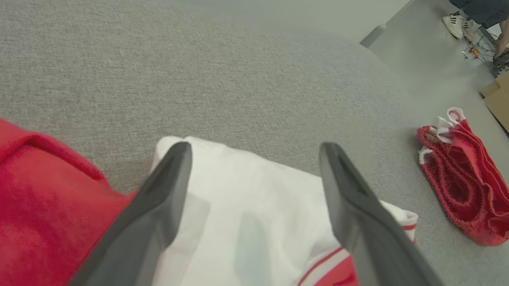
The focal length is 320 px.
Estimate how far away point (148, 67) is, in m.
0.227
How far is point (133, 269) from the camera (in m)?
0.066
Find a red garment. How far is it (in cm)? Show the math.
Location: (483, 208)
Endpoints: (428, 126), (507, 239)
Size in pixels = √((507 - 428)² + (239 - 126)²) = 138 px
True size ≈ 13.5 cm
Depth = focal length × true size / size in pixels = 320 × 13.5 / 138 = 31.3 cm
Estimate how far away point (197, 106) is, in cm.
22.9
